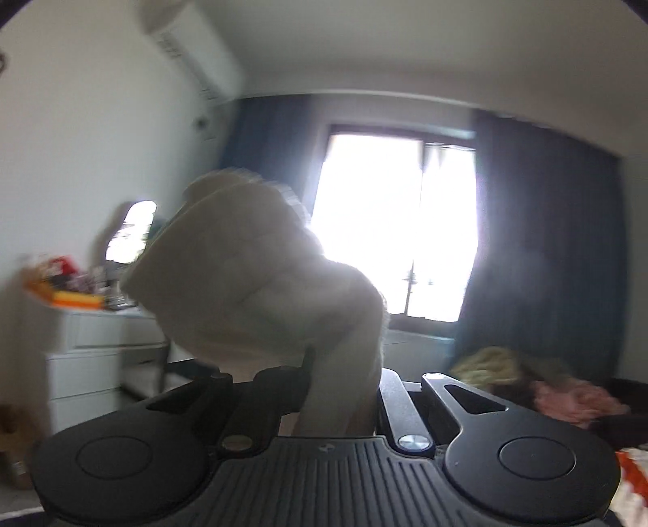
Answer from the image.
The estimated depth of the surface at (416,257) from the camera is two hundred two centimetres.
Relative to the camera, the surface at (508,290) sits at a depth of one hundred fifty-seven centimetres.
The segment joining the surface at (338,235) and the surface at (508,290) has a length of one hundred twenty-three centimetres.
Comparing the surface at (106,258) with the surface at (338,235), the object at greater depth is the surface at (338,235).
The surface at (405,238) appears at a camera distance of two hundred seven centimetres.
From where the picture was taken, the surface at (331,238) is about two hundred twenty centimetres away.
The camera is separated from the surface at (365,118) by two hundred sixteen centimetres.
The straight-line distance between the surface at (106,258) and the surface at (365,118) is two hundred thirteen centimetres.
